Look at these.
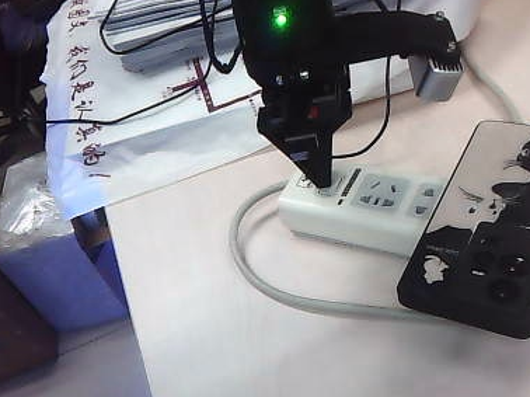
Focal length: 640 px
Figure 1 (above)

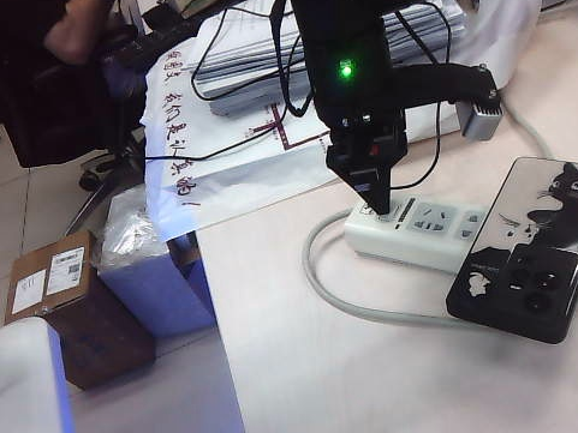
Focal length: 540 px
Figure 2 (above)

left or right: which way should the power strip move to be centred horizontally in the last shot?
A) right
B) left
B)

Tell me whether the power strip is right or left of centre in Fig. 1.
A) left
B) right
B)

